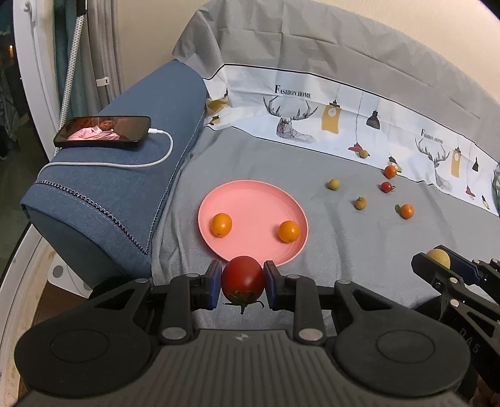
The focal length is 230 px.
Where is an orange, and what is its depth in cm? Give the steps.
Location: (221, 225)
Opposite edges: (221, 213), (221, 237)
Apparent size = 237 - 213 = 24 px
Real size ≈ 4.1 cm
Depth = focal length × real size / apparent size = 230 × 4.1 / 24 = 39.3 cm
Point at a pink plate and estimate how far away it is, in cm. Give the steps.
Location: (257, 207)
Opposite edges: (198, 214), (307, 229)
Apparent size = √((307 - 198)² + (229 - 214)²) = 110 px
Real size ≈ 20.1 cm
Depth = focal length × real size / apparent size = 230 × 20.1 / 110 = 42.0 cm
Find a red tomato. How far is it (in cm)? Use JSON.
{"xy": [242, 279], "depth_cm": 13.3}
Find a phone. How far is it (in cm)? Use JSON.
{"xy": [120, 132], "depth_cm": 30.5}
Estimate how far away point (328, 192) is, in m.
0.53
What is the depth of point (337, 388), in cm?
3.8
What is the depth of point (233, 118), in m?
0.69
